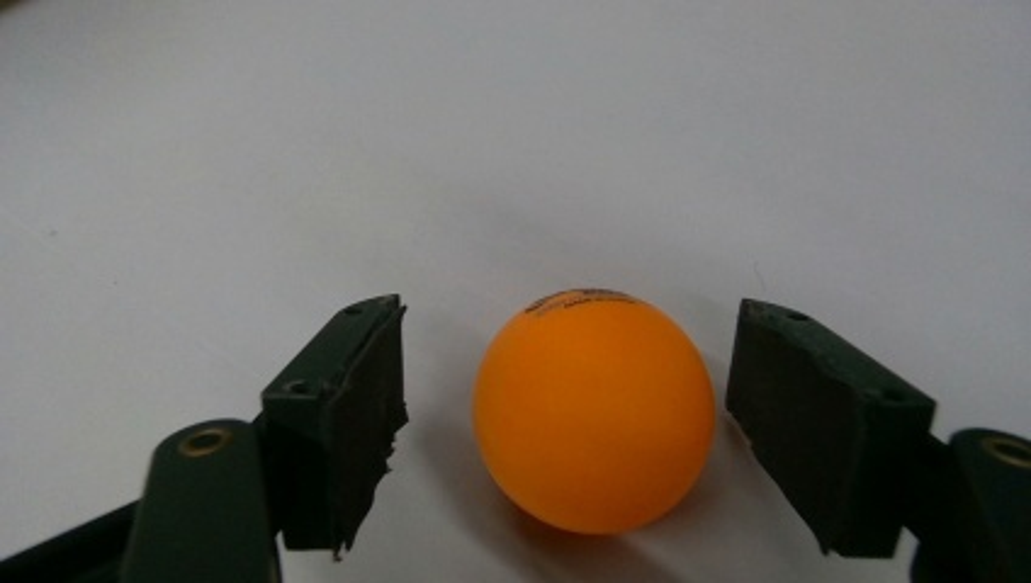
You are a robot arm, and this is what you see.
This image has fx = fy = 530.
**For a 6 centimetres opening, is the ball at column 594, row 409 narrow enough?**
Yes.

**Give me the depth of the table at column 511, row 146.**
Estimated at 15.3 centimetres.

